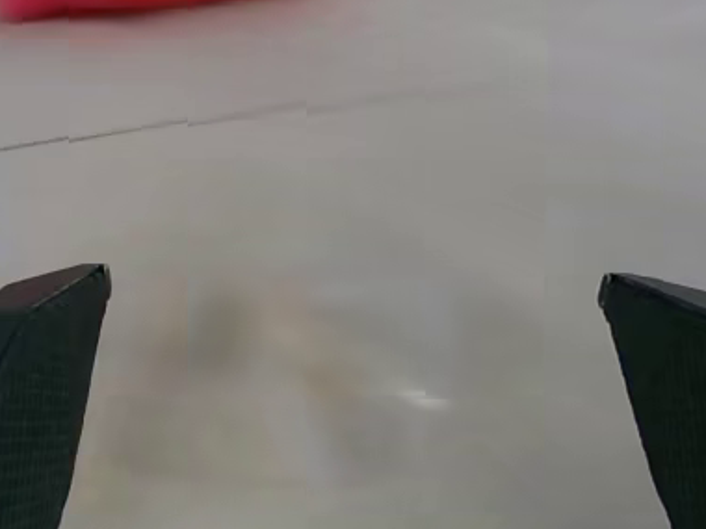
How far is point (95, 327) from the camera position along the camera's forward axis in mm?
94

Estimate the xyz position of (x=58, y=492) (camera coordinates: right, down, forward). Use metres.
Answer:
(-0.032, 0.025, 0.078)

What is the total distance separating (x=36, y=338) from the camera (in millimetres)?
73

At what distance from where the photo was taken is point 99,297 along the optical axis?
9.6 cm

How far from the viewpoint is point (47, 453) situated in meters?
0.075

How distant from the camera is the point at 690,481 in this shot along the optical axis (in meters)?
0.081

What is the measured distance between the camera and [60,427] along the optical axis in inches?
3.11

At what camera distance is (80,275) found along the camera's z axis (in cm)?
9.0

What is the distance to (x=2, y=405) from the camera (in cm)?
6.5

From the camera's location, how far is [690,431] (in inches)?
3.23
